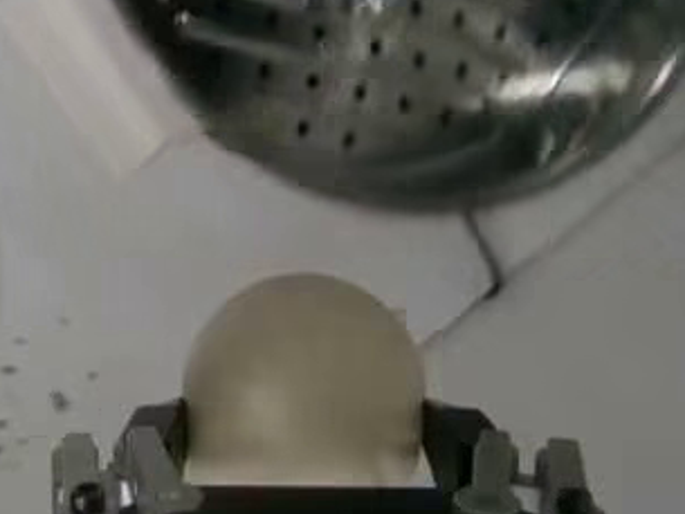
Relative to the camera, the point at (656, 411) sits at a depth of 70.3 cm.
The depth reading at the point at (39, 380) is 49.3 cm.
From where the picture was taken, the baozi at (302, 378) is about 21.8 cm away.
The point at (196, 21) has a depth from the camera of 32.1 cm.
